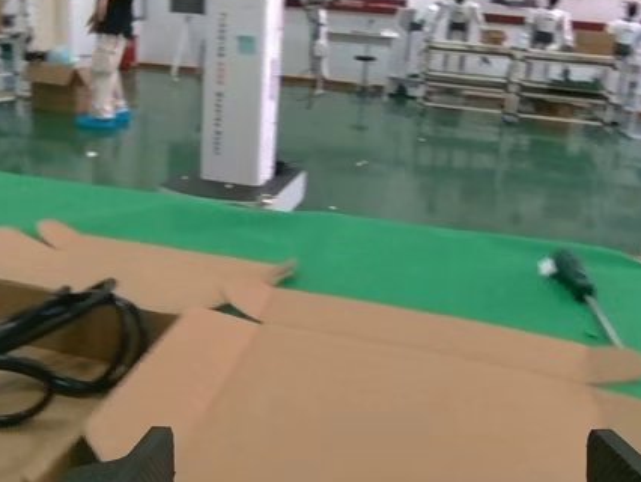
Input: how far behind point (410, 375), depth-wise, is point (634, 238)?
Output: 2.8 m
